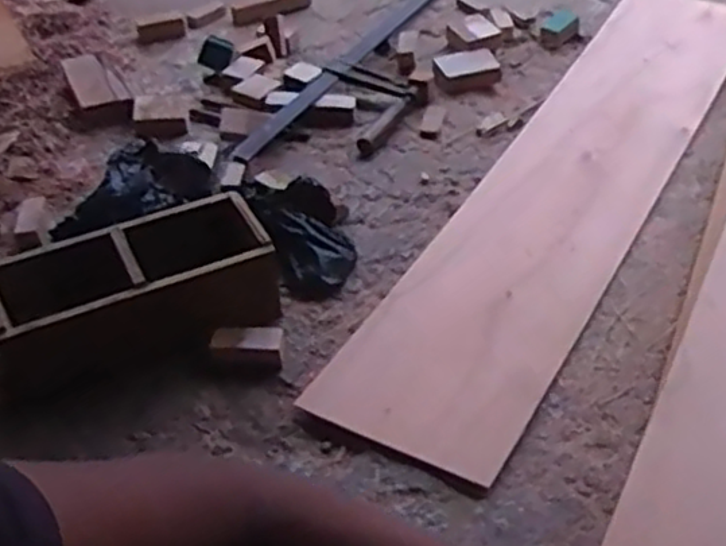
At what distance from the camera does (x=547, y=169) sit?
1179mm

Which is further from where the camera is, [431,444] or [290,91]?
[290,91]

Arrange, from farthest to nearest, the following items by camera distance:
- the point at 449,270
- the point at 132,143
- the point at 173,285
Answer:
1. the point at 132,143
2. the point at 449,270
3. the point at 173,285

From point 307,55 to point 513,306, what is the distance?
68.1cm

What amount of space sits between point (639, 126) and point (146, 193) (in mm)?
699

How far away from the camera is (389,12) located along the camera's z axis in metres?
1.592

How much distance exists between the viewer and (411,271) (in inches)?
40.92

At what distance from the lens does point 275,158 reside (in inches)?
48.11

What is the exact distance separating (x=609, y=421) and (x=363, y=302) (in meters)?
0.318

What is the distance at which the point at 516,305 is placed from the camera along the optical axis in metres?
0.990

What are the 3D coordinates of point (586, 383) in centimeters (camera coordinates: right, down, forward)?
(23.6, 11.7, 89.1)

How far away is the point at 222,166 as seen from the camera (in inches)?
46.13

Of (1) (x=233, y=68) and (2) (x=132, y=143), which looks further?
(1) (x=233, y=68)

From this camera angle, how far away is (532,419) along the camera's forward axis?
85.5cm

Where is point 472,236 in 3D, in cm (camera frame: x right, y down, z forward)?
(13.9, -4.6, 108.0)

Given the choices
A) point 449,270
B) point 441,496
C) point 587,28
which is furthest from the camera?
point 587,28

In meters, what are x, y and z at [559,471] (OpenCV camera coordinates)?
(0.190, 0.191, 0.810)

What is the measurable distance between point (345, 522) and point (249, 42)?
1.188 metres

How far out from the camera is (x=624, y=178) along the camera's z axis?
1159 mm

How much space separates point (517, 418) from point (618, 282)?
0.806 feet

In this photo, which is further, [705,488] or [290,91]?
[290,91]

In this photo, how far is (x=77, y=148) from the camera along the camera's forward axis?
125.1 centimetres

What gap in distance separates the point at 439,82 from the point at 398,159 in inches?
8.43
